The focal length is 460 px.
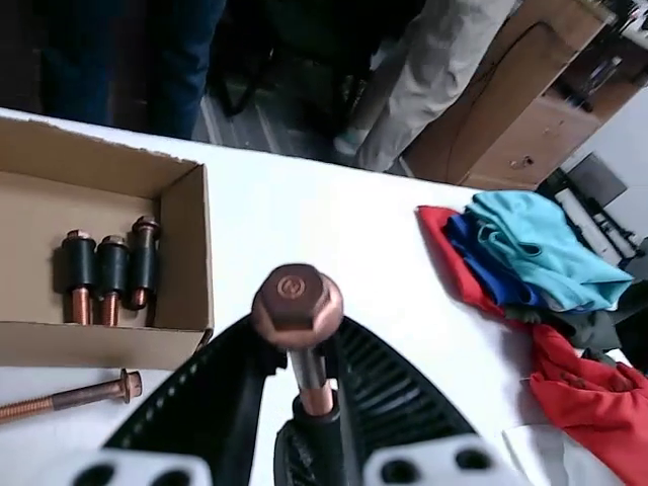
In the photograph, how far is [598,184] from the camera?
241.3 cm

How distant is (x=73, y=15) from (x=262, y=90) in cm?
122.4

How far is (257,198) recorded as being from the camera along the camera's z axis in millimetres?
439

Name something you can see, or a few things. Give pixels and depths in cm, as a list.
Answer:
- loose bolt [70, 396]: 25.1 cm
- box [187, 243]: 32.2 cm
- cloths [525, 259]: 48.0 cm
- copper bolt [296, 298]: 11.3 cm

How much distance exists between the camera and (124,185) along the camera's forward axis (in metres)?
0.358

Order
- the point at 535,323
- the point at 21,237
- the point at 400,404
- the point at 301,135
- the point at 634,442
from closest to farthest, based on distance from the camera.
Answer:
the point at 400,404 < the point at 21,237 < the point at 634,442 < the point at 535,323 < the point at 301,135

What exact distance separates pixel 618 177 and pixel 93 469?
276.5 cm

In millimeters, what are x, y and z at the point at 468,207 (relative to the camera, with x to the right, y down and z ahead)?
(177, -44, 562)

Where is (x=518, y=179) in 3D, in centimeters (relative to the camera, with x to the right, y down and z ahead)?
(88.5, -28.8, 208.2)

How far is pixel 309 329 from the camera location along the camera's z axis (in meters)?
0.109

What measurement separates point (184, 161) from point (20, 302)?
14.6 centimetres

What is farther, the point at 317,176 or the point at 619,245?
the point at 619,245

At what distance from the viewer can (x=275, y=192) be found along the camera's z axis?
45.7 centimetres

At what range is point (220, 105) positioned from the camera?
1681 millimetres

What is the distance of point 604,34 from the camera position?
1600mm

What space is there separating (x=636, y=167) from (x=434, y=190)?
2.197 meters

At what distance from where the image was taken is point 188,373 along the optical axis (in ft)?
0.333

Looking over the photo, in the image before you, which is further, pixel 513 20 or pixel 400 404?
pixel 513 20
